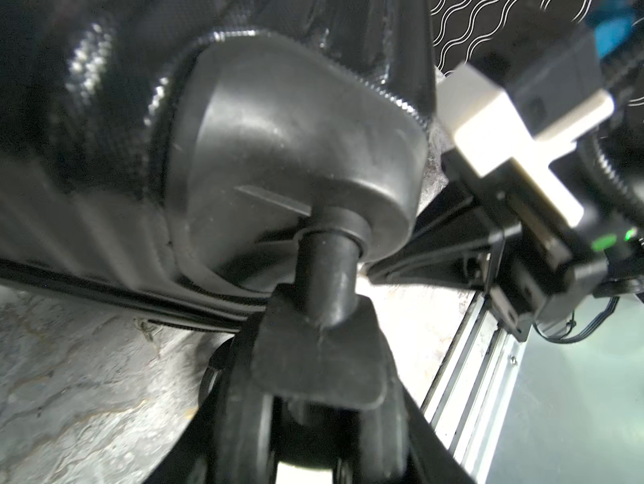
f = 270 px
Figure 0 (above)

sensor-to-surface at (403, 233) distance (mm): 72
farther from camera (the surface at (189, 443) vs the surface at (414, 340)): surface at (414, 340)
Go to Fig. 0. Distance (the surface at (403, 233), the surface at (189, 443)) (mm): 66
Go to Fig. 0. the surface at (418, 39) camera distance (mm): 65
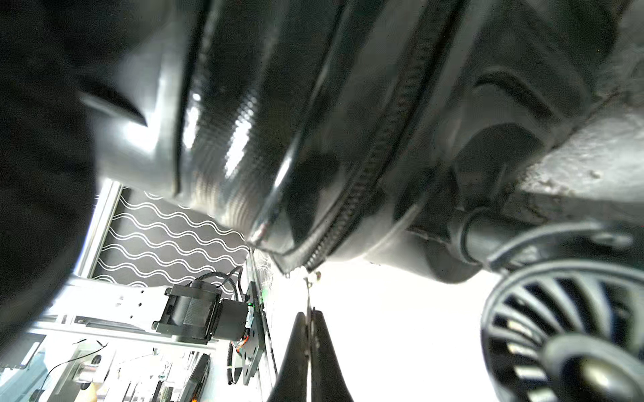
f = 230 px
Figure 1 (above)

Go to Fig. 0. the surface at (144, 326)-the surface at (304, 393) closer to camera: surface at (304, 393)
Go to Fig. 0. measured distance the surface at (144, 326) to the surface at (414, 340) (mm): 278
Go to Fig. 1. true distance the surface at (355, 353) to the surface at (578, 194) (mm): 162
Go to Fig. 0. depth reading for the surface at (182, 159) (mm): 53
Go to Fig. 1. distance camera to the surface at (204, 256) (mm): 688
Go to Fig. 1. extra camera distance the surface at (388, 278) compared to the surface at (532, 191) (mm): 64
